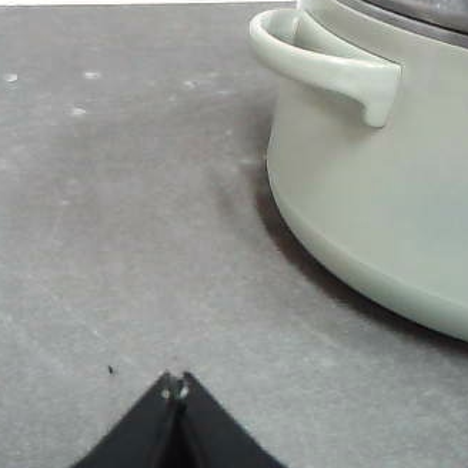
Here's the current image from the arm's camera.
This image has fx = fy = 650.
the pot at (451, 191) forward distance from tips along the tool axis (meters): 0.118
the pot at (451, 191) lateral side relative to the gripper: right
